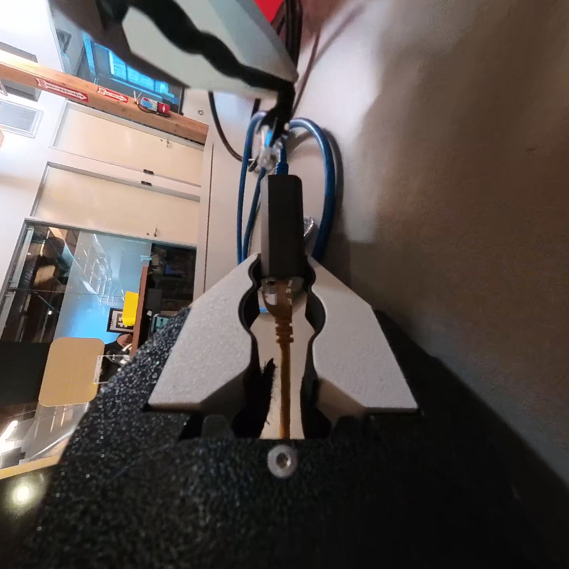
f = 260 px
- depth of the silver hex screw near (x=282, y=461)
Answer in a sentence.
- The camera's distance to the silver hex screw near (x=282, y=461) comes out to 5.2 cm.
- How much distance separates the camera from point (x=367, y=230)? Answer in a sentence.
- The estimated depth of point (x=367, y=230) from the camera is 12.7 cm.
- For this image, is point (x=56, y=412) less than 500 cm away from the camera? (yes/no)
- yes
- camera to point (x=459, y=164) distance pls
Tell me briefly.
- The camera depth at point (x=459, y=164) is 9.0 cm.
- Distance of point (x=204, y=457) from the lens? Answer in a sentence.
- The estimated depth of point (x=204, y=457) from the camera is 4.9 cm.
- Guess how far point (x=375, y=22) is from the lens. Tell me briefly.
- The camera's distance to point (x=375, y=22) comes out to 13.9 cm.
